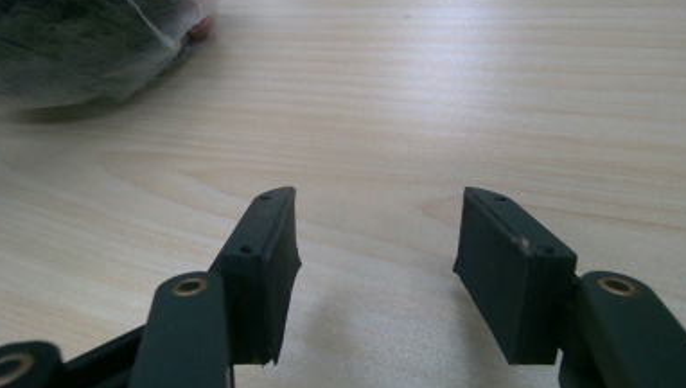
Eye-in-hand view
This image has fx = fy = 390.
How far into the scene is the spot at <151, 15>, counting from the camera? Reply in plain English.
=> Approximately 16.6 centimetres.
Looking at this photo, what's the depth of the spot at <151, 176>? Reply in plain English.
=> Roughly 16.5 centimetres from the viewpoint.
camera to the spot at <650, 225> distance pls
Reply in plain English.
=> About 11.8 centimetres.
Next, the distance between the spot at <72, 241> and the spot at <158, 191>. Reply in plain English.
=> Close to 3.7 centimetres.
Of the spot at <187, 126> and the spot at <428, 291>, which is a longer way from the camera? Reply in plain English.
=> Farther: the spot at <187, 126>
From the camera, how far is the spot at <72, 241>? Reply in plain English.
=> It's 15.1 centimetres away.
